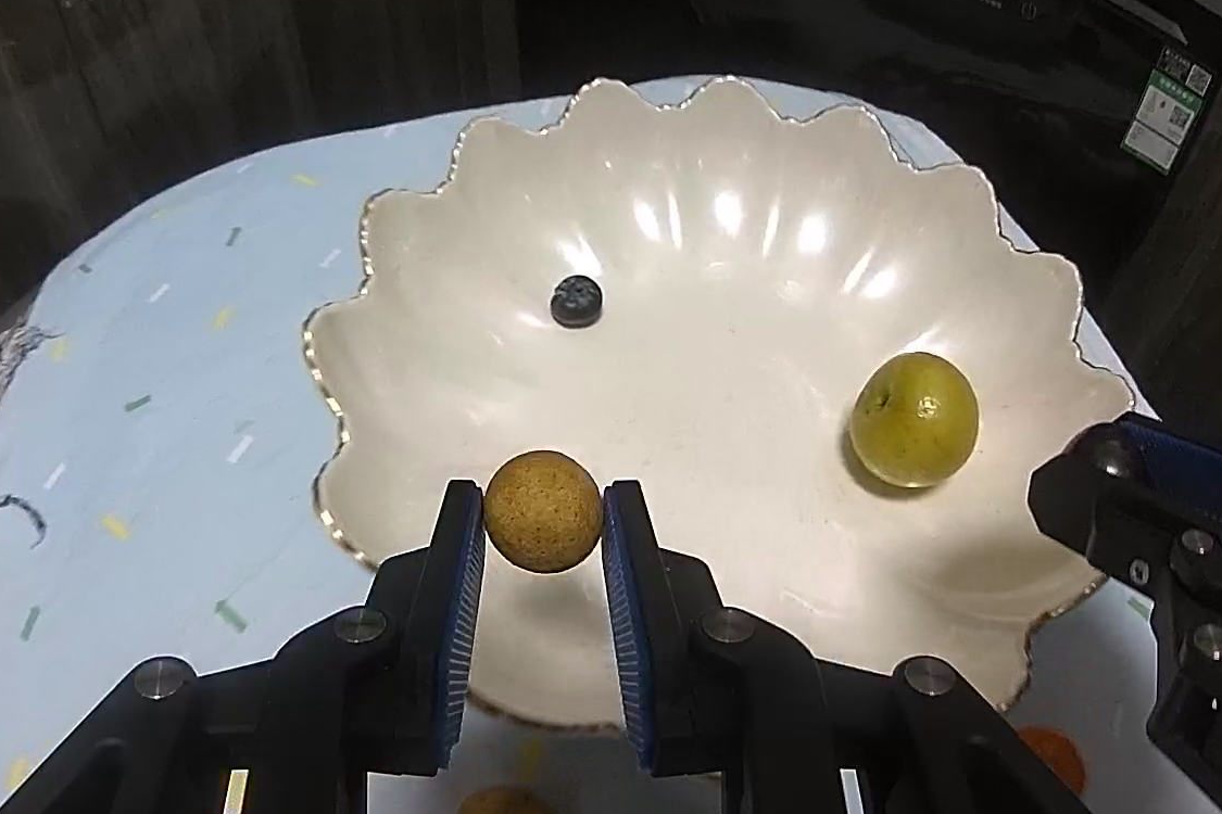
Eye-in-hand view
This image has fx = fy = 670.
- I need the width of the small tan fruit at (x=540, y=501). (in inches) Leave out the unit.
= 0.8
- Estimate, in the real 3D scene, the distance from the white scalloped bowl at (x=764, y=256) to the small tan fruit at (x=540, y=501). (in inches) Leave out the unit.
= 8.5
